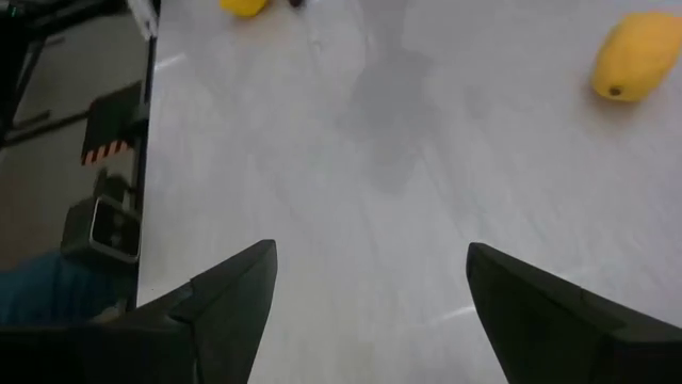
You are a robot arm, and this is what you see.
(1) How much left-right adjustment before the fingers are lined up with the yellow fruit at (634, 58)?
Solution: Right by 7 inches.
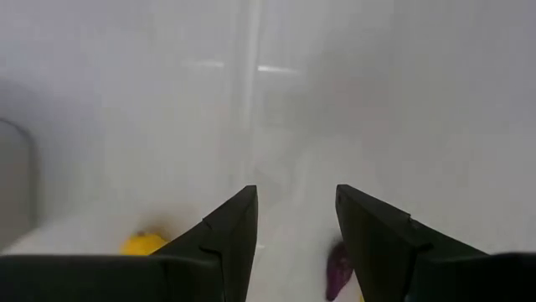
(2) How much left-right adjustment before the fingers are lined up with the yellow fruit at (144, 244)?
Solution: Left by 5 inches.
